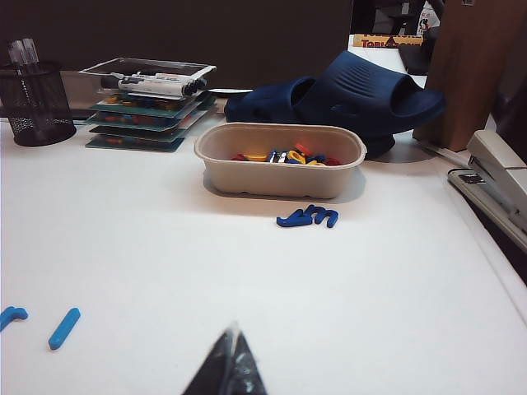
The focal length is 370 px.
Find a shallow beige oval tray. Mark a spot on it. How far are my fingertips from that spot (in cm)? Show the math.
Where the fingertips would meet: pixel (233, 342), depth ~ 9.6 cm
Shallow beige oval tray: pixel (279, 178), depth ~ 39.7 cm
Ahead = object depth - fingertip depth = 39.7 - 9.6 = 30.1 cm
Right of the fingertips ~ 2.1 cm
Down from the fingertips ~ -5.6 cm
Straight-line distance = sqrt(ahead**2 + right**2 + down**2) = sqrt(30.1**2 + 2.1**2 + (-5.6)**2) = 30.7 cm
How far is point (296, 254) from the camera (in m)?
0.339
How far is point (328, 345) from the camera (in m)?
0.259
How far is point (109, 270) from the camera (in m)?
0.320
